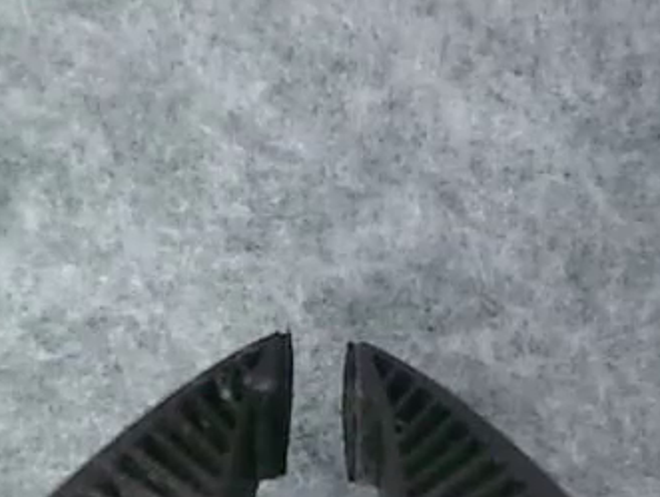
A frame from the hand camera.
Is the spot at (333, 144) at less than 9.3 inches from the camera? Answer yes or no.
yes
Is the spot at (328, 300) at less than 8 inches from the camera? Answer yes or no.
yes
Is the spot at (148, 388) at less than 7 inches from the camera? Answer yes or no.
yes
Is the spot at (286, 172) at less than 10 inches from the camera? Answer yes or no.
yes
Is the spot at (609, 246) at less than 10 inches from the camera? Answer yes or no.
yes
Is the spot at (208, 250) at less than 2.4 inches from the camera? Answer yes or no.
no
